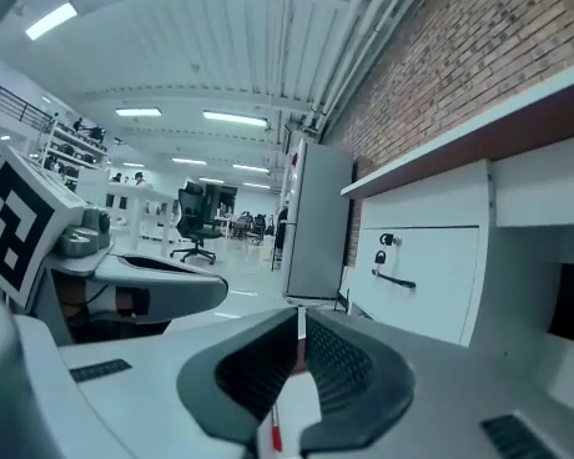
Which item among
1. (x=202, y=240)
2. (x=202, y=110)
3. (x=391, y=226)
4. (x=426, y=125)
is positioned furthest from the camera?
(x=202, y=110)

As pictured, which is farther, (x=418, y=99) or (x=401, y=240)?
(x=418, y=99)

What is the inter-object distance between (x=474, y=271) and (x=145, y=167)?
641.4cm

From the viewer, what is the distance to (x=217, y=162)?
4.65 m

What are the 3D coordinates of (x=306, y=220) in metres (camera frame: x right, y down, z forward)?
(0.175, -0.085, 1.710)

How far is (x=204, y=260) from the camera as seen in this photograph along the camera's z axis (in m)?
2.76

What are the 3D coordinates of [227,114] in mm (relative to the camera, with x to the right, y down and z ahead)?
(-1106, -2063, 3018)

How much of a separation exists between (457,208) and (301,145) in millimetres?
1754

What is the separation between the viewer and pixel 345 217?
5.739 ft

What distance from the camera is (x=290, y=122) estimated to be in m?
3.53

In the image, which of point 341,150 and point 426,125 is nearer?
point 426,125

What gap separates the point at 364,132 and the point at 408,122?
72.6 centimetres

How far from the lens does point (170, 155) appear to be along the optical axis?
4621 mm

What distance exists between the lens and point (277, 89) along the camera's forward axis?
266.7 centimetres

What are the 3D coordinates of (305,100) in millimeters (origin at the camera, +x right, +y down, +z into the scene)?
(283, -2255, 2867)

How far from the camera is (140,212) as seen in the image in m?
1.30

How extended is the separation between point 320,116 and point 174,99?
8.808 feet

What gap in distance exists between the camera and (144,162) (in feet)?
15.04

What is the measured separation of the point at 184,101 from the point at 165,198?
2.67 metres

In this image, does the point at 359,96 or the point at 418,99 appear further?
the point at 359,96

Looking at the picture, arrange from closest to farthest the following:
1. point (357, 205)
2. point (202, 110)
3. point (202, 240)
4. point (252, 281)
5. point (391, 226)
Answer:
1. point (391, 226)
2. point (357, 205)
3. point (252, 281)
4. point (202, 240)
5. point (202, 110)

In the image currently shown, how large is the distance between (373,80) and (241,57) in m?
1.88

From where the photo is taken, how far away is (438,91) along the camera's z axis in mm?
691
